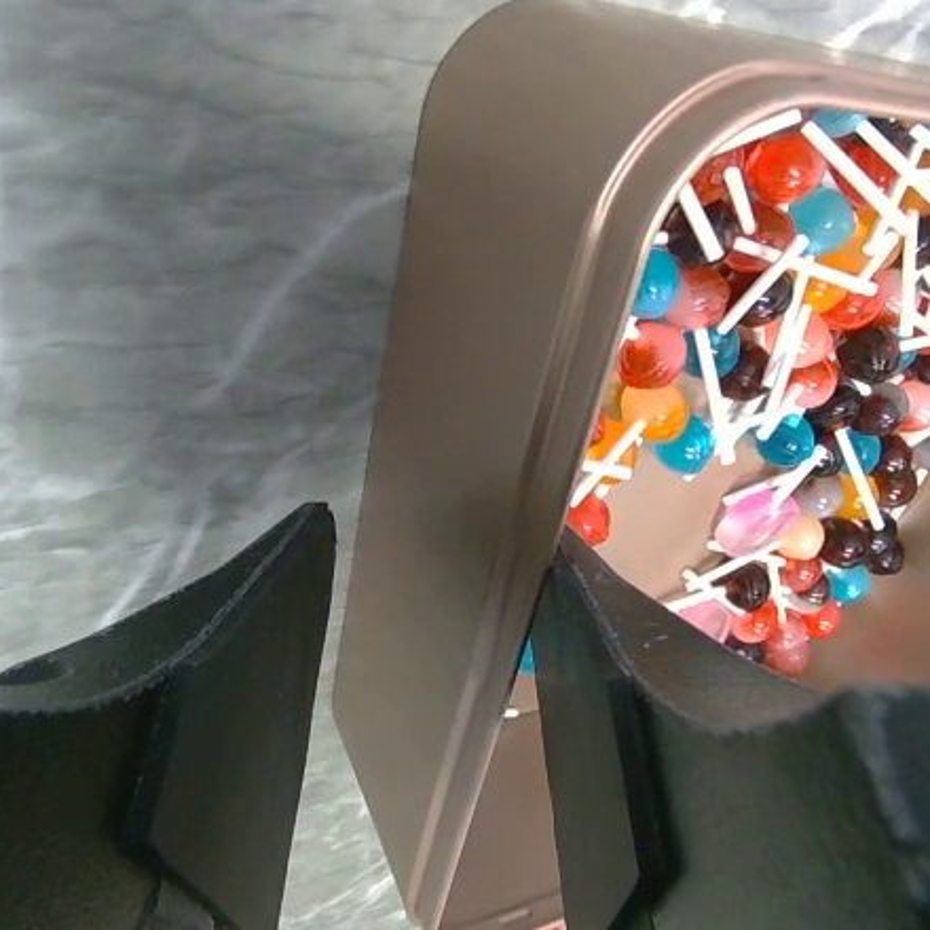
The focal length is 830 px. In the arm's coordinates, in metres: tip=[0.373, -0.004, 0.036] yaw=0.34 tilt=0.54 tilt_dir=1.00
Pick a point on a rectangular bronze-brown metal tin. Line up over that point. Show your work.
Rectangular bronze-brown metal tin: at (571, 106)
Where the gripper would land: (429, 526)
Error right in the picture ≈ 0.014 m
Error up in the picture ≈ 0.073 m
Picture right, in the arm's axes = (cos(yaw), sin(yaw)) = (cos(0.34), sin(0.34)) = (0.943, 0.333)
Picture up, in the arm's axes = (-sin(yaw), cos(yaw)) = (-0.333, 0.943)
Move = error right × picture right + error up × picture up = 0.014 × (0.943, 0.333) + 0.073 × (-0.333, 0.943) = (-0.011, 0.074) m
Goal = tip + move = (0.373, -0.004) + (-0.011, 0.074) = (0.362, 0.070) m
Distance to move = √((-0.011)² + 0.074²) = 0.075 m
Lined up to begin with (within 0.02 m)? 0.075 ≥ 0.02, so no
